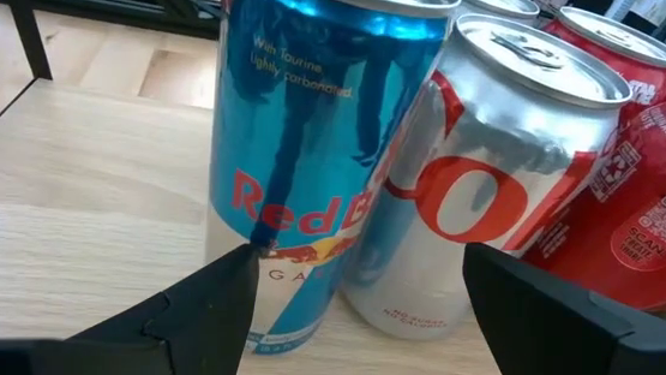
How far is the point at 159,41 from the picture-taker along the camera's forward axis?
399 millimetres

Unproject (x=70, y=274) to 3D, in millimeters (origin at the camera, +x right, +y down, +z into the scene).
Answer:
(-115, 38, 168)

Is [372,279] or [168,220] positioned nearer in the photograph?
[372,279]

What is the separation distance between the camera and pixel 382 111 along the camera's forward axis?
0.092m

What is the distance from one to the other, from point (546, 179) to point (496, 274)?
42mm

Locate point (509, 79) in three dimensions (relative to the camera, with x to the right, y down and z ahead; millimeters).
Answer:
(48, -29, 107)

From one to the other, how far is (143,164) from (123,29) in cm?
25.3

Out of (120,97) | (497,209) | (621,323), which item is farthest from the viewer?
(120,97)

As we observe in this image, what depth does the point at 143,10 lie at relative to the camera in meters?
0.404

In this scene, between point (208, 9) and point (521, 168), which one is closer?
point (521, 168)

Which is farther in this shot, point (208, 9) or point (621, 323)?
point (208, 9)

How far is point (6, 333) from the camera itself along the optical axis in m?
0.146

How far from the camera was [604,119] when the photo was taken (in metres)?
0.113

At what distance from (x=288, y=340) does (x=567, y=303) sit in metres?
0.113

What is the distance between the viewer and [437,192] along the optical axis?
12.4 cm

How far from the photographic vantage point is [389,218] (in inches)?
5.50

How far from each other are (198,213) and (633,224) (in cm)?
19.3

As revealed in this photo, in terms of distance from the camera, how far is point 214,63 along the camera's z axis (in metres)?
0.395

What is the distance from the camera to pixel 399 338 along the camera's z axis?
0.584ft

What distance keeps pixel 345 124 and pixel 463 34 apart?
0.053 meters

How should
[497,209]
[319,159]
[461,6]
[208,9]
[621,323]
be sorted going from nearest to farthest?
[621,323], [319,159], [497,209], [461,6], [208,9]

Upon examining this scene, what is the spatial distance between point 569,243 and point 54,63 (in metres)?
0.394

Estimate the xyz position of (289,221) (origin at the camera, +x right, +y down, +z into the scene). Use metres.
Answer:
(-0.012, 0.010, 0.112)
